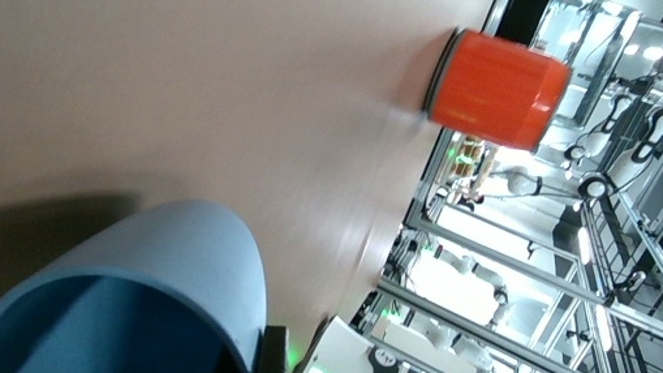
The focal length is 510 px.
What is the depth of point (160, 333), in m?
0.207
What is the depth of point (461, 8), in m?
0.886
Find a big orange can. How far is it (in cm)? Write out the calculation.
Position in the image: (496, 91)
Edges: (479, 136), (514, 44)
Size in the image = √((514 − 479)² + (136 − 44)²) = 98 px
Real size ≈ 16.6 cm
Depth = focal length × real size / size in the image = 510 × 16.6 / 98 = 86.4 cm
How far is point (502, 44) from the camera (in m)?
0.859
